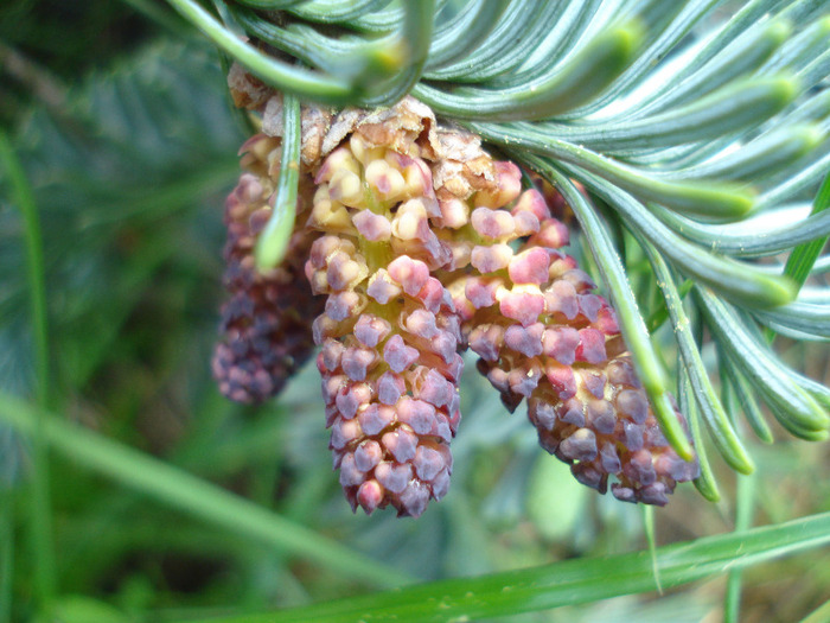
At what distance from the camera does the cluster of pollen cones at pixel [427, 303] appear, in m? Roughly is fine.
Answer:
0.04 m.
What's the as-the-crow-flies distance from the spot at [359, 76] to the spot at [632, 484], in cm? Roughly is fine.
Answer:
Roughly 2 cm.
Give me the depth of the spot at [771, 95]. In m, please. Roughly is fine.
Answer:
0.03 m.
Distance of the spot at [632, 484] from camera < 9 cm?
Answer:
yes
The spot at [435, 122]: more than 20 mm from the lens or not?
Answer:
yes
